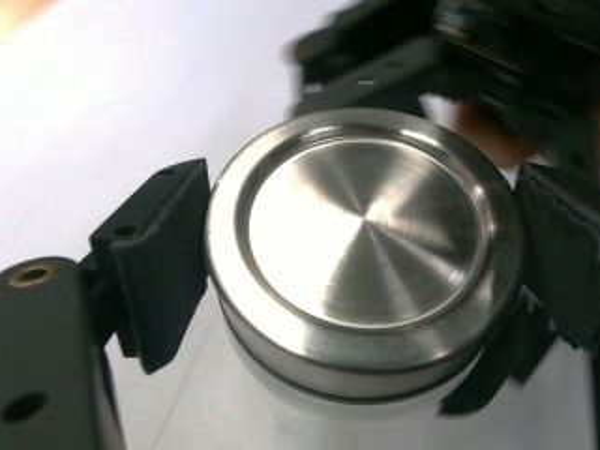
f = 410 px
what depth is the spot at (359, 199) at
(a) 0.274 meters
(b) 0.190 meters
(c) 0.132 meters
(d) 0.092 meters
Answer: d
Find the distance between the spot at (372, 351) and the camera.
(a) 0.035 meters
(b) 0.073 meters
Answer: b
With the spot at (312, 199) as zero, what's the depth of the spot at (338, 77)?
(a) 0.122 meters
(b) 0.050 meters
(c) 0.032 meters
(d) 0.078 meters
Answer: b
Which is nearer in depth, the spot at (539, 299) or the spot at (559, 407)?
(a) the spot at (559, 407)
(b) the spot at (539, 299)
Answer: b
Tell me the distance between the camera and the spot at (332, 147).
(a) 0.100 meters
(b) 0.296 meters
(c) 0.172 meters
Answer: a
